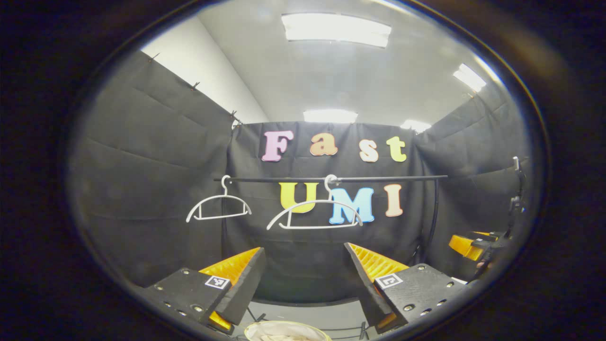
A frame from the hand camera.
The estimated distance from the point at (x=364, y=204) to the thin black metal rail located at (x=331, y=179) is 70.7 cm.
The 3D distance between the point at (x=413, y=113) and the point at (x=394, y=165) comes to 234.6 cm.
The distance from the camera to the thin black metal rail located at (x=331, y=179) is 50.3 cm.
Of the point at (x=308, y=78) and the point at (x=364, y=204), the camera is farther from the point at (x=308, y=78).
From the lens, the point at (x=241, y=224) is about 108.0 cm away.
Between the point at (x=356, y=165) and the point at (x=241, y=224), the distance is 107.7 cm.
